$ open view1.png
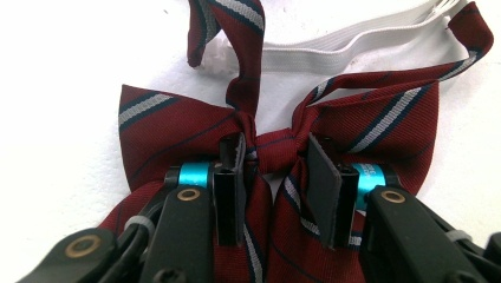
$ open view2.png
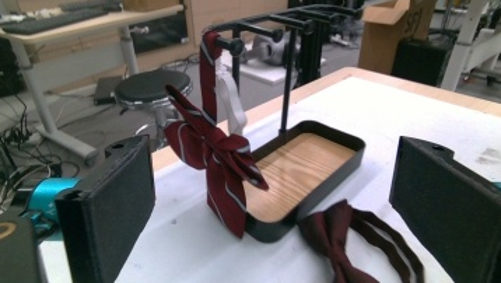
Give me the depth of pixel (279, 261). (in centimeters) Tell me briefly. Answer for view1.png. 9.0 centimetres, roughly.
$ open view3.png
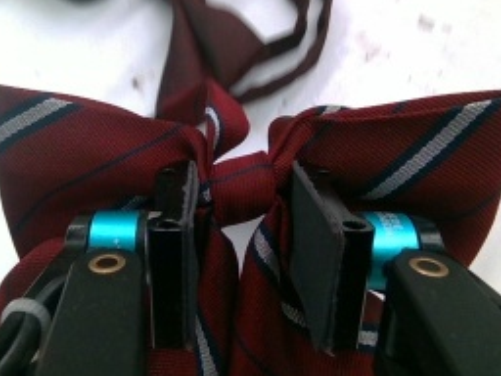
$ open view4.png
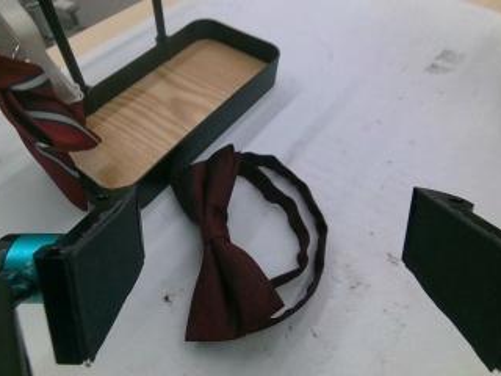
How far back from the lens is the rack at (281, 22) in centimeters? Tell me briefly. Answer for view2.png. Roughly 29.2 centimetres.
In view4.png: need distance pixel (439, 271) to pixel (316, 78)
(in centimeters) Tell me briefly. roughly 27.1 centimetres
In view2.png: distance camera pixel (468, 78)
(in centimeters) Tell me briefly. The depth is 230.6 centimetres.
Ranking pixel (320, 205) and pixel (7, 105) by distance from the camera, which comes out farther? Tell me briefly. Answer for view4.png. Pixel (320, 205), it's more distant.
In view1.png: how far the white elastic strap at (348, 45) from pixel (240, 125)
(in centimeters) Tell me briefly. 6.1 centimetres
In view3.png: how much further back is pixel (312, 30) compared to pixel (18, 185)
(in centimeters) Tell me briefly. Pixel (312, 30) sits 11.7 centimetres further back.
